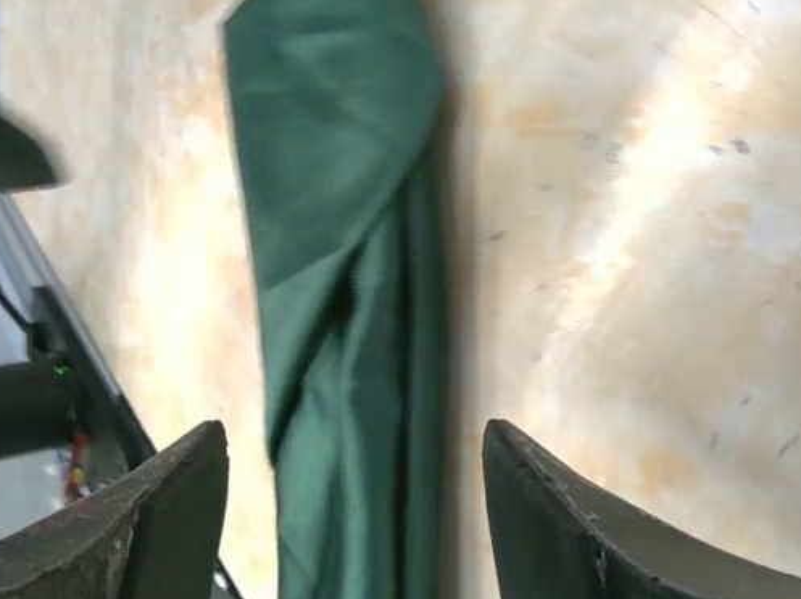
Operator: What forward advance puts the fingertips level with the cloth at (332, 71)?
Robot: About 10.2 cm, forward only.
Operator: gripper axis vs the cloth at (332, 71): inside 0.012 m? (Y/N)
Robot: N
